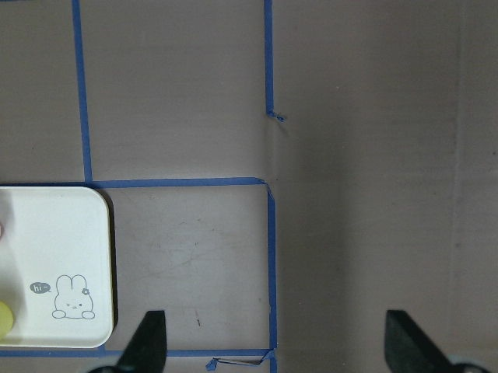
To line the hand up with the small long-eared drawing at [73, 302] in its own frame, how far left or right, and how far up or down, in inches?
left by 10.1, down by 5.4
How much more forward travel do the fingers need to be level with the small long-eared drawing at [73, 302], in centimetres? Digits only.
31.7
